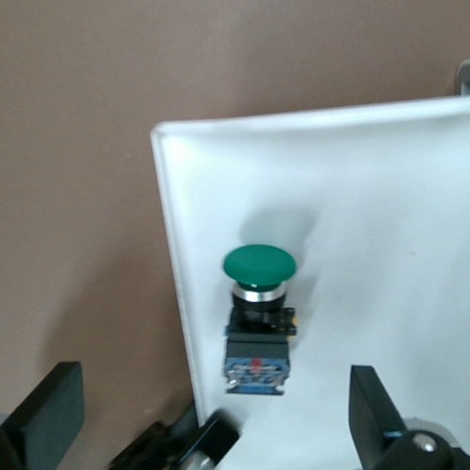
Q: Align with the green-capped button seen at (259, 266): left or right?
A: right
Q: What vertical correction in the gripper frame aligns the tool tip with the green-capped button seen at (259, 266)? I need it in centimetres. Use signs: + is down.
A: -2.2
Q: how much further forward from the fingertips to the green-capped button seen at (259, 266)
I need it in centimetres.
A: 7.3
